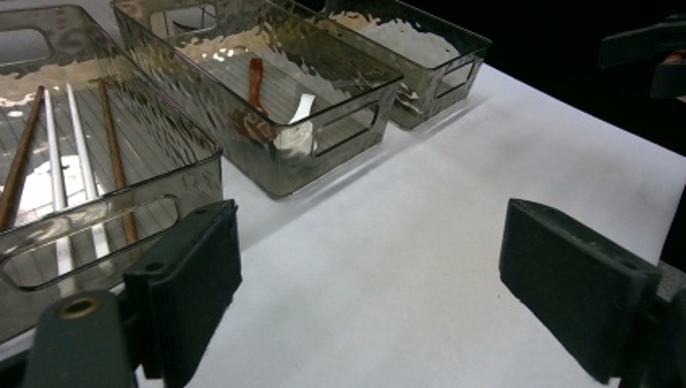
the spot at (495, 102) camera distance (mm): 491
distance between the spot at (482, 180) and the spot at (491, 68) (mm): 303
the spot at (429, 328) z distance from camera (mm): 238
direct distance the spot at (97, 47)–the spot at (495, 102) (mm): 477
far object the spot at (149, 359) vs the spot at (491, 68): spot at (491, 68)
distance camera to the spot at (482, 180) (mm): 362
